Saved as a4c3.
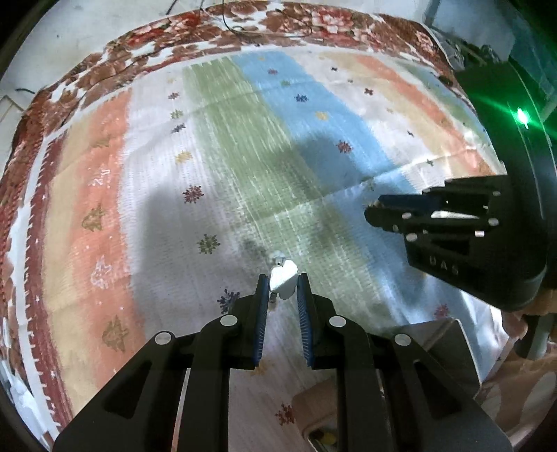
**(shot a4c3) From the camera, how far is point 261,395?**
5.6in

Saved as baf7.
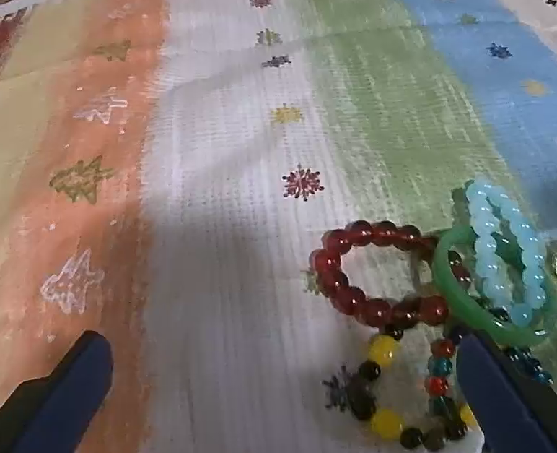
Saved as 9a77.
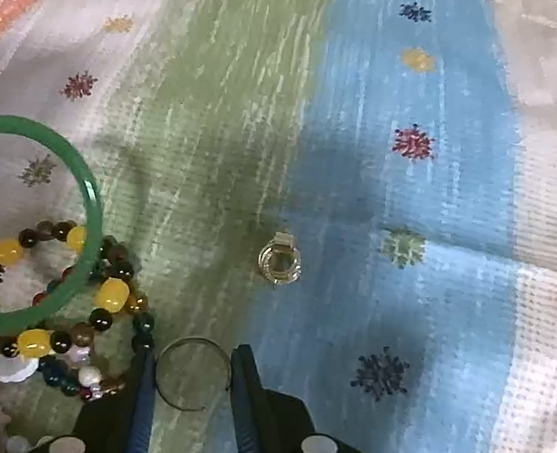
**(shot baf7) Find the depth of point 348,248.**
8.9in

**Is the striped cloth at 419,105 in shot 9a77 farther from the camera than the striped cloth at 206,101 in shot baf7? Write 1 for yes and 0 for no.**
0

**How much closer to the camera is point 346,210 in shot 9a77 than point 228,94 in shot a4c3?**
3.1in

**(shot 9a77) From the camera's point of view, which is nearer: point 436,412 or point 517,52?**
point 436,412

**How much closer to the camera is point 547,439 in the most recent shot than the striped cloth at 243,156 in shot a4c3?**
2.9in

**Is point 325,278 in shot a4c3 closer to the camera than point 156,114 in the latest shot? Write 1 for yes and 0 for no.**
1

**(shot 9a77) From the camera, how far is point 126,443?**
3.0in

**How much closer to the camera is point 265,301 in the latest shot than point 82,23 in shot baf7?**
7.6in

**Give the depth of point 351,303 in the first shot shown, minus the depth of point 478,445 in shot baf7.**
1.0in

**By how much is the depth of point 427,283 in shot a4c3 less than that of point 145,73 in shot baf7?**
5.1in

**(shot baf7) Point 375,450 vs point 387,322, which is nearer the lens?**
point 375,450

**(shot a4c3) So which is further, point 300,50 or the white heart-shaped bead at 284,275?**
point 300,50

